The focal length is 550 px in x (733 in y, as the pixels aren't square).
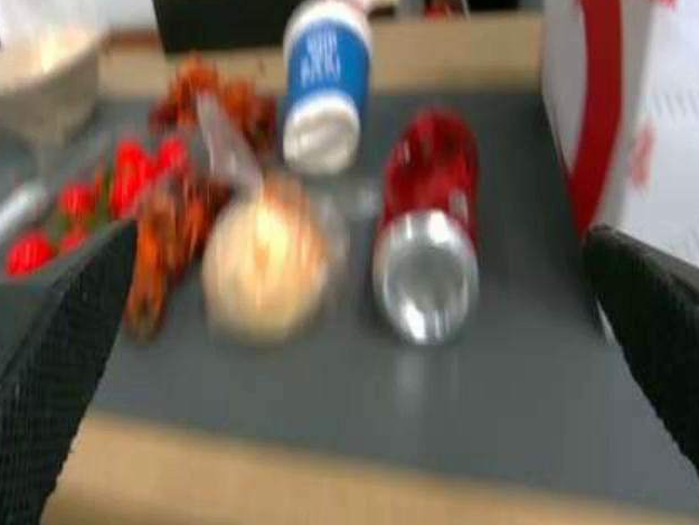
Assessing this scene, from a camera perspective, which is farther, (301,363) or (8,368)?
(301,363)

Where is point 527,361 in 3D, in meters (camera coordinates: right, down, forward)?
(0.091, 0.038, 0.291)

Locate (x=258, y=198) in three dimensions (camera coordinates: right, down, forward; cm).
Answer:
(-5.5, -2.9, 32.3)

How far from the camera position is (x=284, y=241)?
312mm

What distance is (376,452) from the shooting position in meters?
0.259

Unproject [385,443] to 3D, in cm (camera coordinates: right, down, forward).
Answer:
(1.6, 6.3, 26.2)

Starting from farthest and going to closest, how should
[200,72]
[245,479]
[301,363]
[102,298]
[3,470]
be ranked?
[200,72]
[301,363]
[245,479]
[102,298]
[3,470]

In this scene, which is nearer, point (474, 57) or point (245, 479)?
point (245, 479)

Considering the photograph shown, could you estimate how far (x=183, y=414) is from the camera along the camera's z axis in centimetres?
28.5

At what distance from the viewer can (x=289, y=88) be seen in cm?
48.2

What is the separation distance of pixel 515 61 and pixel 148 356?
480mm

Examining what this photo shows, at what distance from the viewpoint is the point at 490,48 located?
2.178 feet

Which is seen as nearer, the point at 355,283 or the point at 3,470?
the point at 3,470

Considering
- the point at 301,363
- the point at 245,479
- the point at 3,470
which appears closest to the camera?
the point at 3,470

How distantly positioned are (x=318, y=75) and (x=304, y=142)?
0.152 ft

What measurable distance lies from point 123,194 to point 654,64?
0.353m

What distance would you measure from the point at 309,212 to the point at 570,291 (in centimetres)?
15.7

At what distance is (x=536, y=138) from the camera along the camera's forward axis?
0.474 m

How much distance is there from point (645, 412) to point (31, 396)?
0.858 feet

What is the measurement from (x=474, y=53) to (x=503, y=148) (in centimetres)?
22.4

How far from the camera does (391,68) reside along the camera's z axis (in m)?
0.646

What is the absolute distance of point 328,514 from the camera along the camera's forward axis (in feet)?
0.783

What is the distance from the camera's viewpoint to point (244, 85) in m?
0.551
